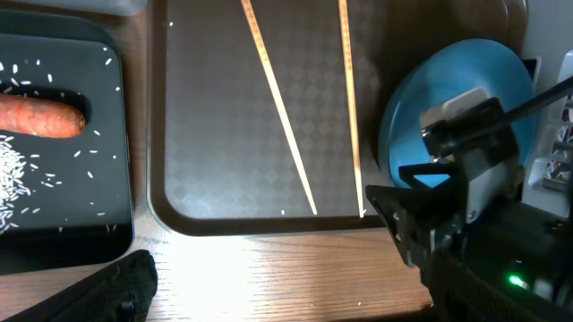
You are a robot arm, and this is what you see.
fingertip-to-brown tray at <224, 182> lateral offset:
left 0.063 m
fingertip distance (the round blue plate at <476, 63>):
0.335 m
forward reach from the fingertips to the brown tray at <224, 182>:
0.178 m
